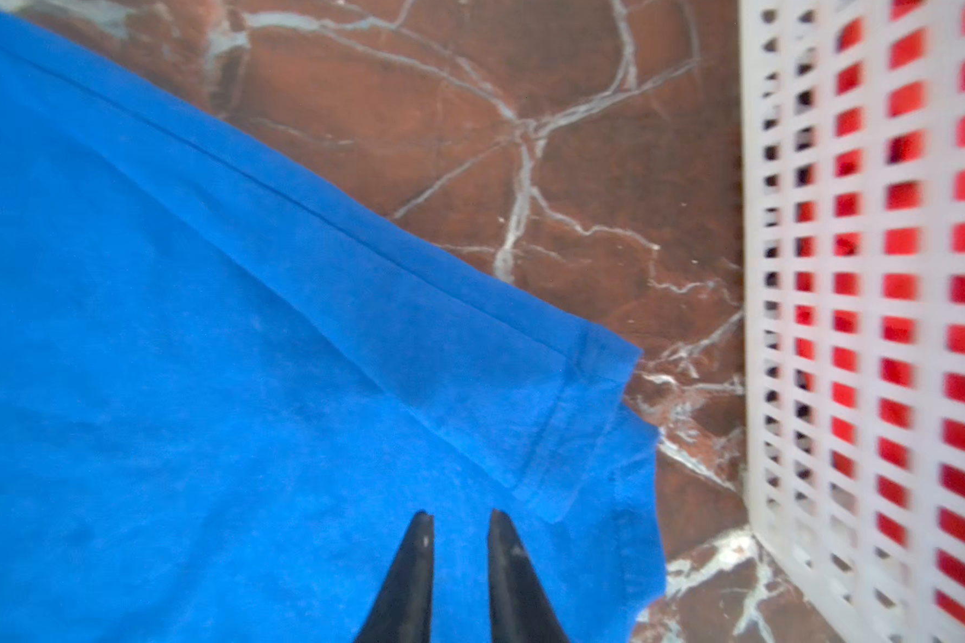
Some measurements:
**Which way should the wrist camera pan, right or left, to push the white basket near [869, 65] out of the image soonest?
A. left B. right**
A.

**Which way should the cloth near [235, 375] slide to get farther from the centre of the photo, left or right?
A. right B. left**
B.

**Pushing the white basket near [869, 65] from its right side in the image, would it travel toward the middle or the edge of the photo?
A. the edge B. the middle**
B.

